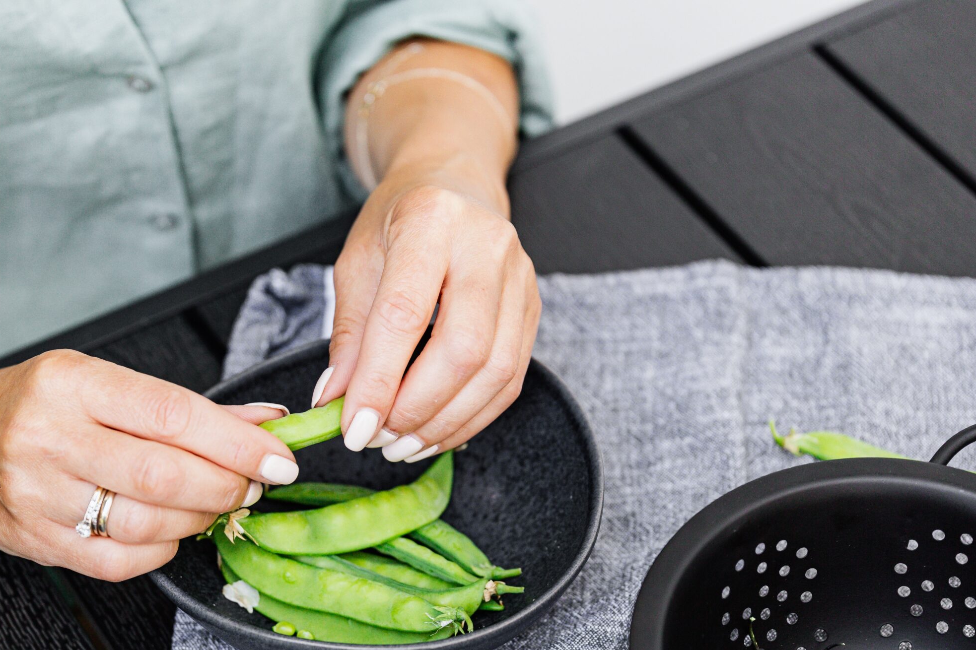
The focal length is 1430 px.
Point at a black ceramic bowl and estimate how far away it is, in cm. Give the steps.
Position in the image: (488, 502)
Edges: (164, 589), (598, 475)
Size in the image = √((598 − 164)² + (589 − 475)²) = 449 px
Real size ≈ 17.6 cm
Distance from the camera = focal length × real size ÷ size in the image = 1430 × 17.6 ÷ 449 = 56.1 cm
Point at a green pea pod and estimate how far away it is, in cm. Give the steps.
Position in the image: (332, 589)
Edges: (211, 536), (467, 625)
Size in the image = √((467 − 211)² + (625 − 536)²) = 271 px
Real size ≈ 10.0 cm
Distance from the camera = focal length × real size ÷ size in the image = 1430 × 10.0 ÷ 271 = 52.8 cm
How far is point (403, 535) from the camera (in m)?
0.55
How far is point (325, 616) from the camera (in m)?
0.53
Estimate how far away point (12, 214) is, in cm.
74.6
